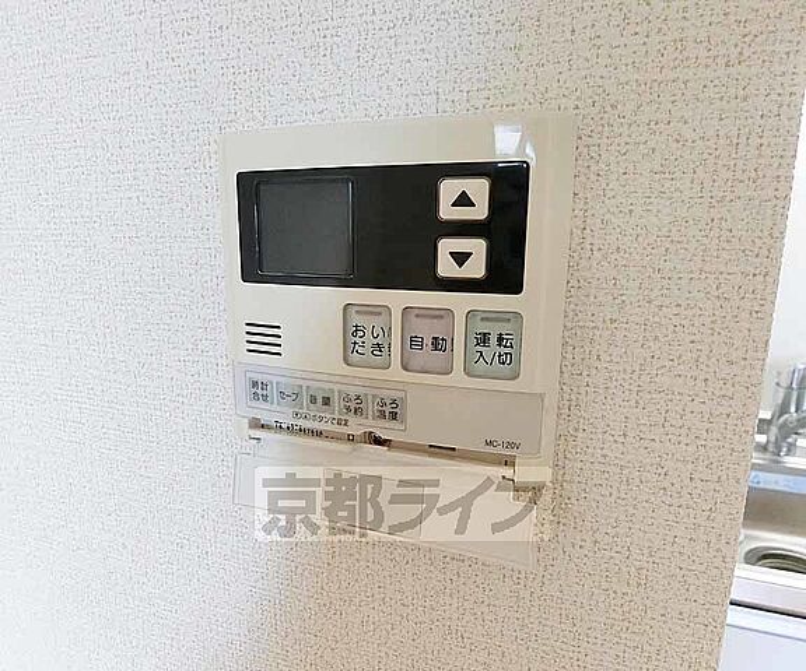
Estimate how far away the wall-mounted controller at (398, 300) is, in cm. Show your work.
Opposite edges: (516, 114), (516, 485)
Physical span ≈ 13.8 cm
Span in the image = 485 - 114 = 371 px
Focal length ≈ 460 px
Distance from the camera = focal length × physical span / span in the image = 460 × 13.8 / 371 = 17.1 cm
